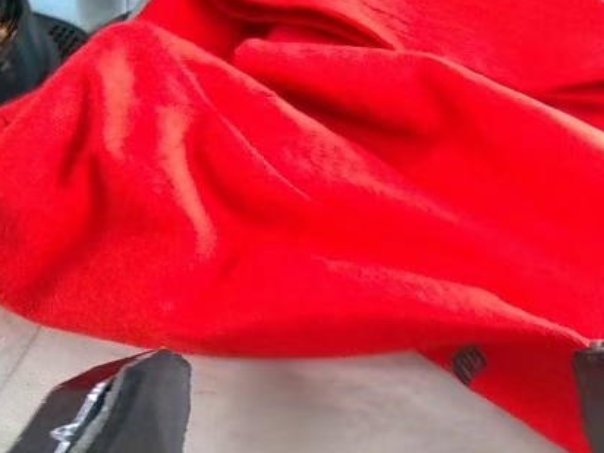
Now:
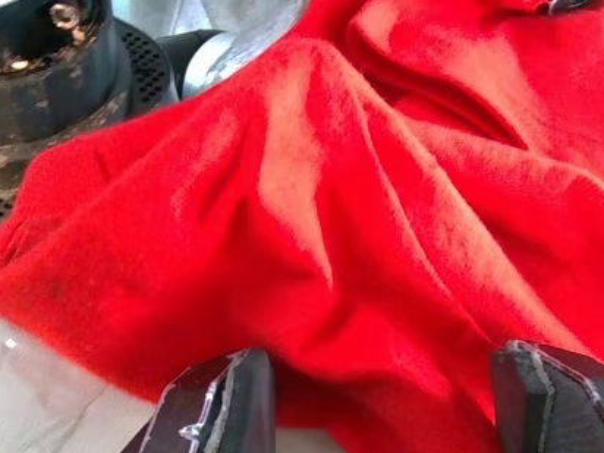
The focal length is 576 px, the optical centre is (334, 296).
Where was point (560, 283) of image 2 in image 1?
[427, 151]
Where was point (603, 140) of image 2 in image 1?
[466, 25]
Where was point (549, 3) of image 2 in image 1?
out of view
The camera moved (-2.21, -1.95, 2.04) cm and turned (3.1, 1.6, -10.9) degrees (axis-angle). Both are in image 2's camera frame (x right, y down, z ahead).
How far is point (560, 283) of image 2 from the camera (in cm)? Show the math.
In image 1: (427, 151)
Lens distortion: small
Without the rotation = (427, 151) rotated by (-3.1, -1.6, 10.9) degrees = (432, 202)
Disparity in x = 432 - 560 = -128 px
Pixels from centre = 432 - 334 = 98 px
Depth = (focal length × move right - pixels from centre × move ahead) / disparity = (576 × (-2.21) - 98 × 2.04) / (-128) = (-1272.96 - 199.92) / (-128) = -1472.88 / (-128) = 11.5 cm
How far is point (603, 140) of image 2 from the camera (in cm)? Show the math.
In image 1: (466, 25)
Lens distortion: small
Without the rotation = (466, 25) rotated by (-3.1, -1.6, 10.9) degrees = (491, 91)
Disparity in x = 491 - 603 = -112 px
Pixels from centre = 491 - 334 = 157 px
Depth = (focal length × move right - pixels from centre × move ahead) / disparity = (576 × (-2.21) - 157 × 2.04) / (-112) = (-1272.96 - 320.28) / (-112) = -1593.24 / (-112) = 14.2 cm
